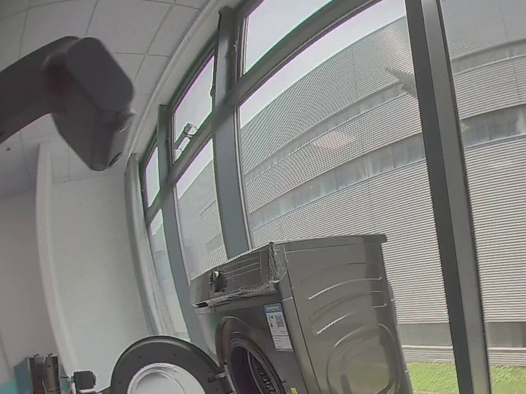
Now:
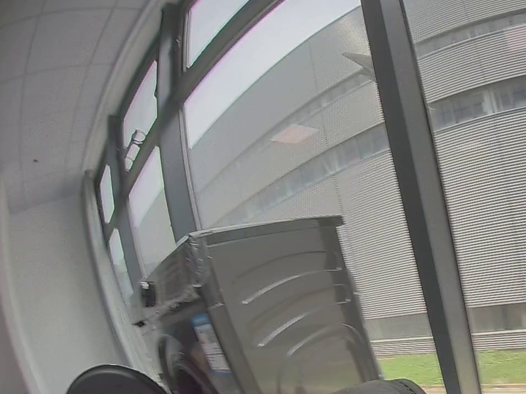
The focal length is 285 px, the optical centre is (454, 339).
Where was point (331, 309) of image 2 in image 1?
[368, 311]
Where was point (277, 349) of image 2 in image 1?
[328, 337]
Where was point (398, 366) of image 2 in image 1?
[415, 372]
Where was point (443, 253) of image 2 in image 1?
[468, 273]
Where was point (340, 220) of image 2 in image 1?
[385, 237]
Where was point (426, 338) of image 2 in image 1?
[445, 347]
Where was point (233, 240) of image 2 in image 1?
[304, 249]
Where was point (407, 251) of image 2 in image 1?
[437, 267]
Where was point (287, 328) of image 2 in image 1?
[338, 322]
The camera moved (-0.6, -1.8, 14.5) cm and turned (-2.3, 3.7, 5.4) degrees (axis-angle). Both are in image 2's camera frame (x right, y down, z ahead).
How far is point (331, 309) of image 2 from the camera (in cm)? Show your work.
Same point in image 1: (368, 311)
Lens distortion: too large to triangulate
Estimated depth ~ 65.2 cm
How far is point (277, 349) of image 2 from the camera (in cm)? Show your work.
Same point in image 1: (328, 337)
Lens distortion: too large to triangulate
Estimated depth ~ 50.1 cm
